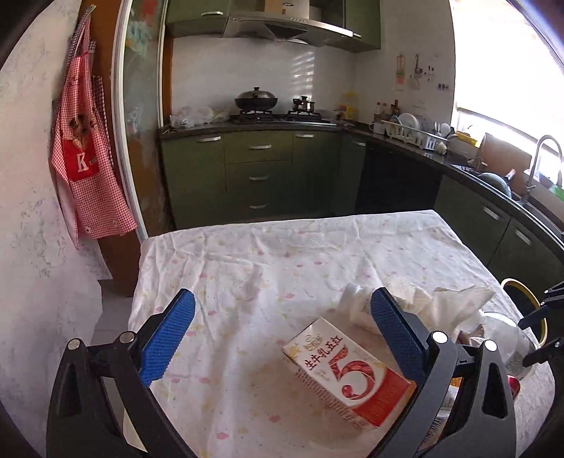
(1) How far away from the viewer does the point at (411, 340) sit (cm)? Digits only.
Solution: 6.5
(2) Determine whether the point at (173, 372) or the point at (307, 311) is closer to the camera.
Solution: point at (173, 372)
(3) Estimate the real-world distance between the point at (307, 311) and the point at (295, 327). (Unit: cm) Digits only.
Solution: 2.8
